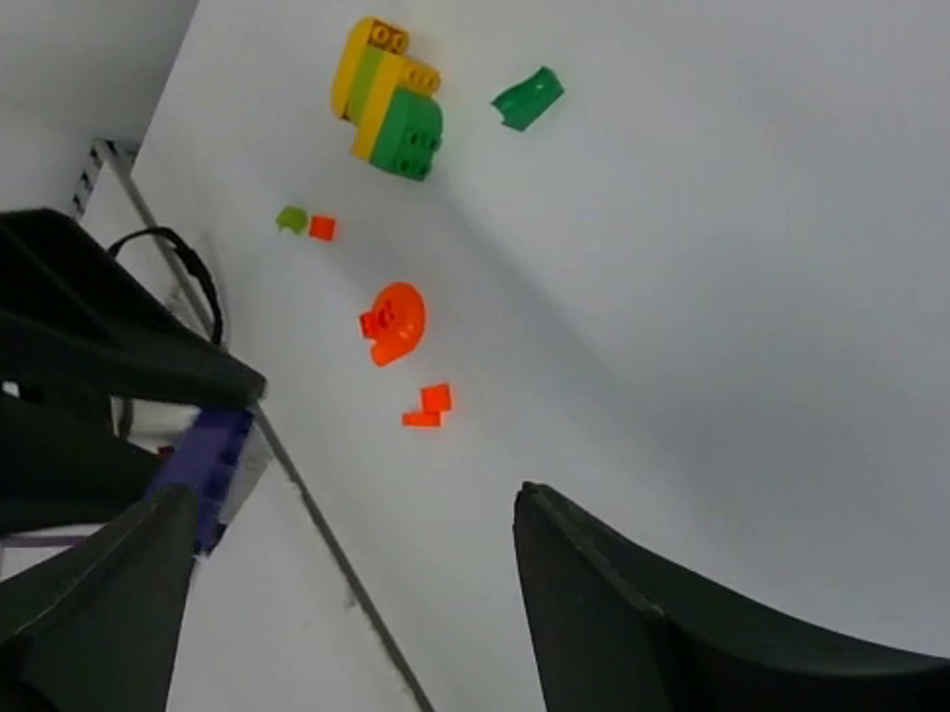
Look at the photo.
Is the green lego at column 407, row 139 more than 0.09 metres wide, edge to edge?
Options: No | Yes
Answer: No
